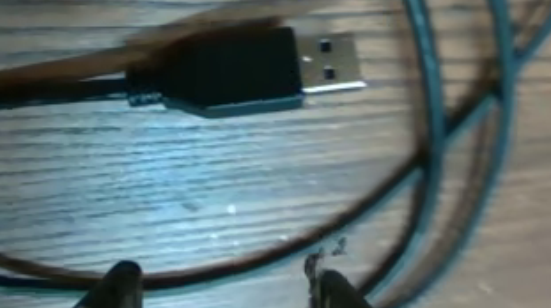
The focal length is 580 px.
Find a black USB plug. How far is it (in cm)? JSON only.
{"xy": [236, 73], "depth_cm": 11.9}
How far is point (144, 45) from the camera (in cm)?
12.2
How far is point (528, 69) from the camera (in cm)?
14.6
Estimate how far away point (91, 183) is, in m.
0.14
